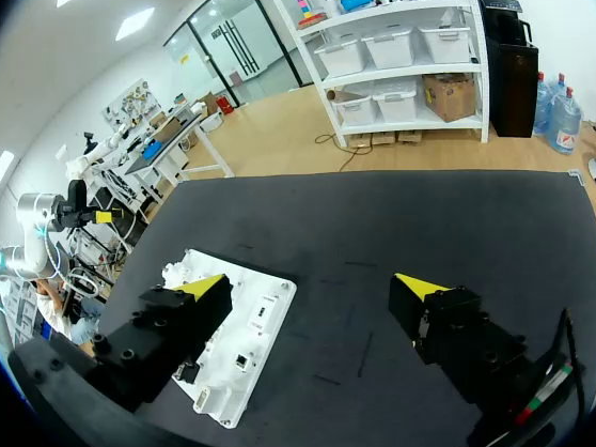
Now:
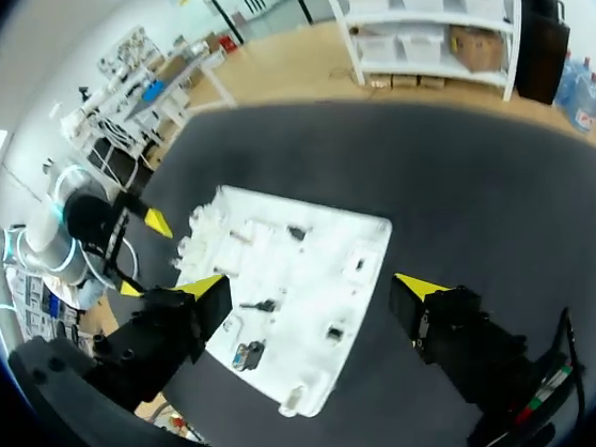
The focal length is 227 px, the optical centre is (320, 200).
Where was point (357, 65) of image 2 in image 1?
[338, 130]
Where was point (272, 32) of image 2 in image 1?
[266, 95]
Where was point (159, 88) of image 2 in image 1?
[158, 147]
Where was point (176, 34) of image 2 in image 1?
[177, 92]
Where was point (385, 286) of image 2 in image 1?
[285, 330]
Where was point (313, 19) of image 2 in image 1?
[303, 82]
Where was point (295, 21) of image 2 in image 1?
[286, 84]
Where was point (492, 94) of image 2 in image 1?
[470, 139]
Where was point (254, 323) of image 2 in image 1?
hidden
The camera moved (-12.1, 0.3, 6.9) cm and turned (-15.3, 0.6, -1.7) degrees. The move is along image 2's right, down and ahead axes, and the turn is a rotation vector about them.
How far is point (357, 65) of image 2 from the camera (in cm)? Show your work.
Same point in image 1: (338, 130)
Lens distortion: too large to triangulate
Estimated depth ≈ 136.3 cm
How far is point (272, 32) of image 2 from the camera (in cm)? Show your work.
Same point in image 1: (266, 95)
Lens distortion: too large to triangulate
Estimated depth ≈ 267.3 cm
